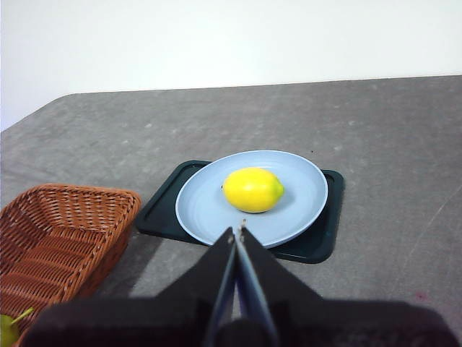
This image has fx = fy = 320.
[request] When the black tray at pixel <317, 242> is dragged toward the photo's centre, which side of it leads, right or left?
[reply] left
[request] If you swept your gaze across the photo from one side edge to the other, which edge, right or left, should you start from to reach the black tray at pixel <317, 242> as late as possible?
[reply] left
